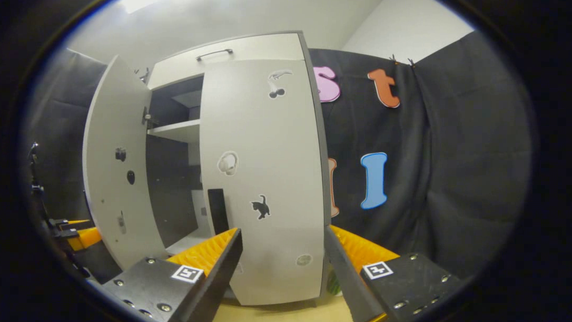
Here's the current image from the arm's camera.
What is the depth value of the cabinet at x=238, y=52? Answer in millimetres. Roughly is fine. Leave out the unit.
385
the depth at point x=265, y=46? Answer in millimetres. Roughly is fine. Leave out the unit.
388
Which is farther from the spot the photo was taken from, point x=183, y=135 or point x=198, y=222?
point x=198, y=222
